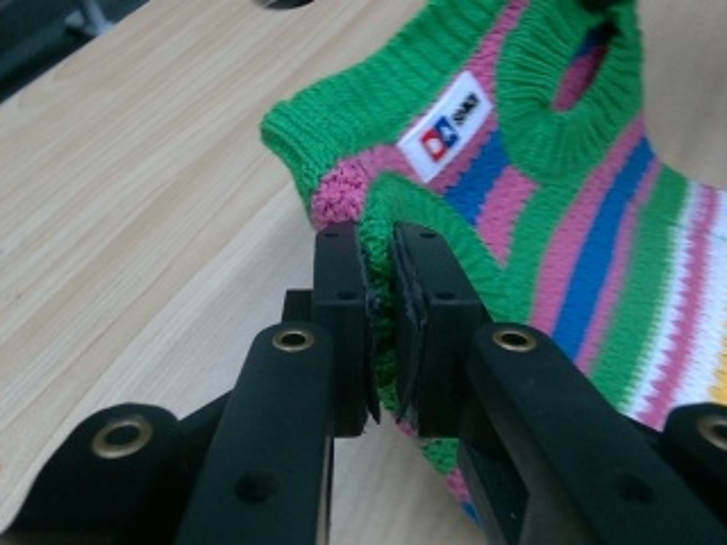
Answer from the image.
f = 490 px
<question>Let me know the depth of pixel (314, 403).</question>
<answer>6.1 centimetres</answer>
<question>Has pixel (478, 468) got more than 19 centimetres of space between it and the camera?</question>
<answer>No</answer>
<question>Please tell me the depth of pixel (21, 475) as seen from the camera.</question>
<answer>16.3 centimetres</answer>
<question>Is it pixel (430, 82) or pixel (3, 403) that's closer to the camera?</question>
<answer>Pixel (430, 82)</answer>
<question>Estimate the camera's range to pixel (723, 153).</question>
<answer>22.4 centimetres</answer>
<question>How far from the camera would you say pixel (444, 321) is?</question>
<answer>7.8 centimetres</answer>
